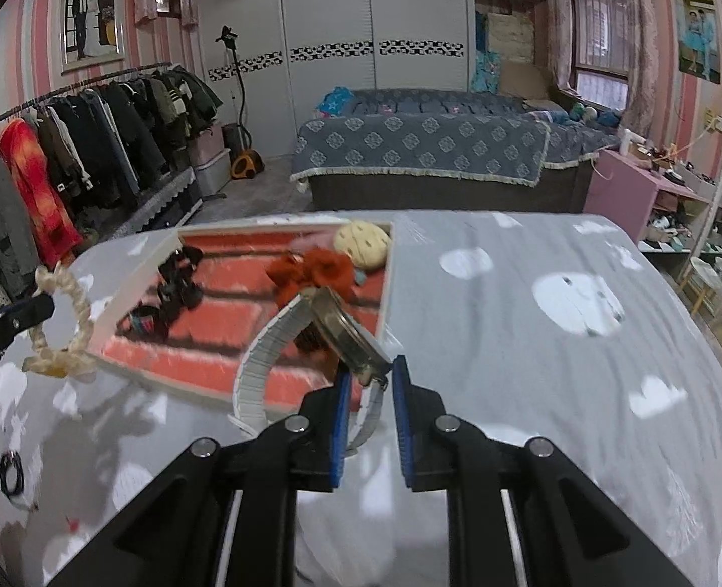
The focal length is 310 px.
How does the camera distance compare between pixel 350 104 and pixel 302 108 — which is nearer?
pixel 350 104

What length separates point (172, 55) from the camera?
6.542ft

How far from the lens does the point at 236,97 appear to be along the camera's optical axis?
2793 millimetres

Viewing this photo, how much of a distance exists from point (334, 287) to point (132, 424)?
23.6 cm

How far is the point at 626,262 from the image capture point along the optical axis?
299mm

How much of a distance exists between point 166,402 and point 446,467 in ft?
0.870

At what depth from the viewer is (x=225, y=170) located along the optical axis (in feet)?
9.231

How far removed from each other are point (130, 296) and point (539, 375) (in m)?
0.470

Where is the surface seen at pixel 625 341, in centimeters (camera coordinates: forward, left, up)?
(21.9, -25.9, -5.0)

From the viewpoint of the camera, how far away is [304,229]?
1.252ft

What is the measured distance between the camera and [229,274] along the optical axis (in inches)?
14.33

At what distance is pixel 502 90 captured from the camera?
8.603 feet

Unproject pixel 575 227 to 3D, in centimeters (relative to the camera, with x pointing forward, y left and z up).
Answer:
(37.6, -32.2, 9.8)

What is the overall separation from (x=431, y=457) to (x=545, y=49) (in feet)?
13.136

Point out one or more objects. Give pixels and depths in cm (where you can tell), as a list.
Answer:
- white-strapped wristwatch [264,356]: 13.1 cm
- small black ring [11,471]

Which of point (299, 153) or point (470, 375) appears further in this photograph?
point (299, 153)

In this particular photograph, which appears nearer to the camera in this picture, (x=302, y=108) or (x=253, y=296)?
(x=253, y=296)

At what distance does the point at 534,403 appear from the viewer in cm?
19.9
